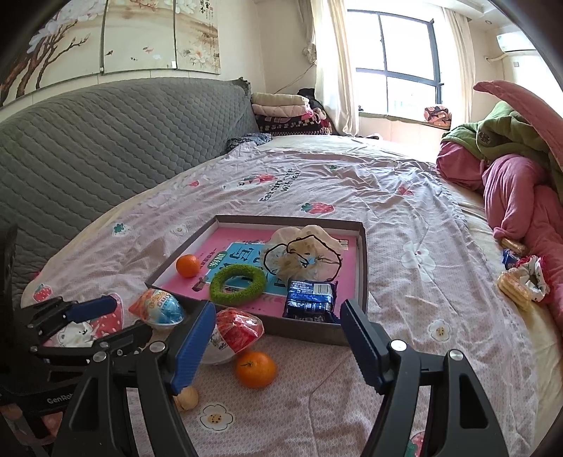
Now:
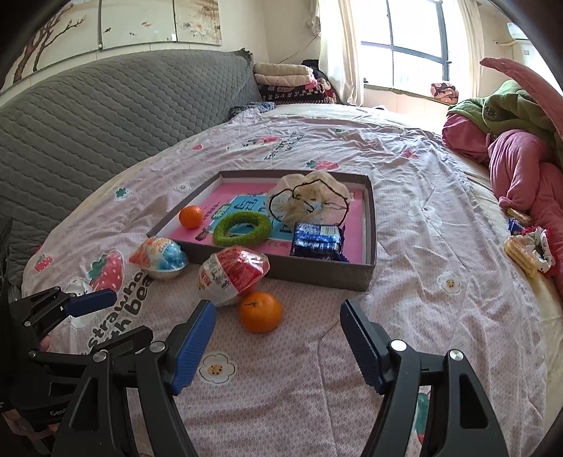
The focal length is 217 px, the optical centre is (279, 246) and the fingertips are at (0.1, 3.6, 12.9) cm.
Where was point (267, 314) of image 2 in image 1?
[262, 372]
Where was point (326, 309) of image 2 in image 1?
[318, 365]
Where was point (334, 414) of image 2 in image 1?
out of view
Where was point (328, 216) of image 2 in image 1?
[321, 271]
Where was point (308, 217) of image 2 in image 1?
[302, 271]
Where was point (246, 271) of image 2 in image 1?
[242, 335]
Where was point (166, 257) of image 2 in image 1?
[164, 312]
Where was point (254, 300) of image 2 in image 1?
[250, 361]
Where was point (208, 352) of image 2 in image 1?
[208, 402]
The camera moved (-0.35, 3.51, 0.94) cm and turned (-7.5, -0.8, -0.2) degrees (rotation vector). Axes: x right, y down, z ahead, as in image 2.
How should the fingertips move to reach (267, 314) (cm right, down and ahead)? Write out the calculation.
In image 1: (262, 372)
Lens distortion: too large to triangulate
Depth: about 17.7 cm
Right of the camera: about -1.0 cm
Down from the camera: about 5.8 cm
Offset = (right, down, depth) - fingertips = (-1.0, 5.8, 17.7) - (0.1, 3.6, 12.9) = (-1.1, 2.2, 4.8) cm
If I closed now, would that point be between the fingertips? no
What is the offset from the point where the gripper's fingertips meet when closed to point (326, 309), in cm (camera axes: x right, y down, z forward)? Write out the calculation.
In image 1: (318, 365)
Lens distortion: too large to triangulate
Depth: about 19.9 cm
Right of the camera: about 4.5 cm
Down from the camera: about 6.1 cm
Offset = (right, down, depth) - fingertips = (4.5, 6.1, 19.9) - (0.1, 3.6, 12.9) = (4.4, 2.5, 7.0) cm
If I closed now, would that point be between the fingertips? no
